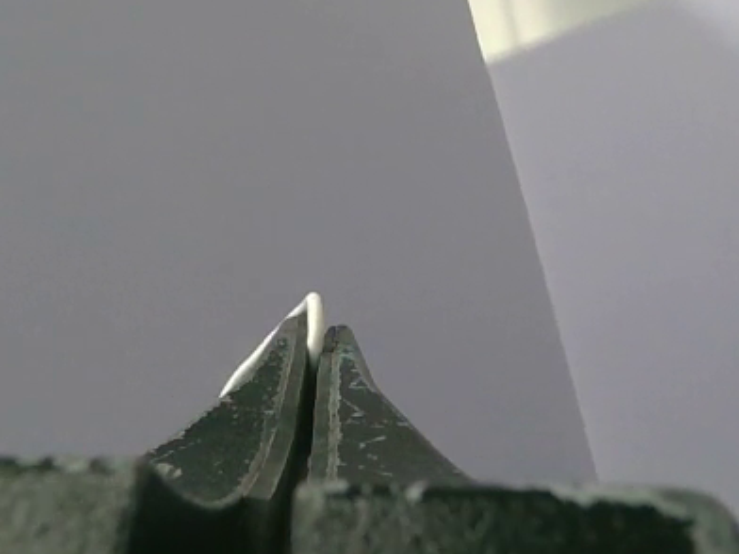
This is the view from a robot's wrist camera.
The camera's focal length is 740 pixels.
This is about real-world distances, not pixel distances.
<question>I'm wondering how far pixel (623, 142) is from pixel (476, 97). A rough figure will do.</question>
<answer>19 centimeters.</answer>
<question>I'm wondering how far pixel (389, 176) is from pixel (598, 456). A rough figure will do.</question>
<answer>54 centimeters.</answer>
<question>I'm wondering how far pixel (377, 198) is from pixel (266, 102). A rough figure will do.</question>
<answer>17 centimeters.</answer>
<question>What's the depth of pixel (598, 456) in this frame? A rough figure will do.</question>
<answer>108 centimeters.</answer>
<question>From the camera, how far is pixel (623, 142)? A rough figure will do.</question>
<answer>91 centimeters.</answer>
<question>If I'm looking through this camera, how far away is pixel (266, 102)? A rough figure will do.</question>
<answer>74 centimeters.</answer>
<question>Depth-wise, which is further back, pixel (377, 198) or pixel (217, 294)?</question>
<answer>Pixel (377, 198).</answer>
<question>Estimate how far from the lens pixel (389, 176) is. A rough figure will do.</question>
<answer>85 centimeters.</answer>
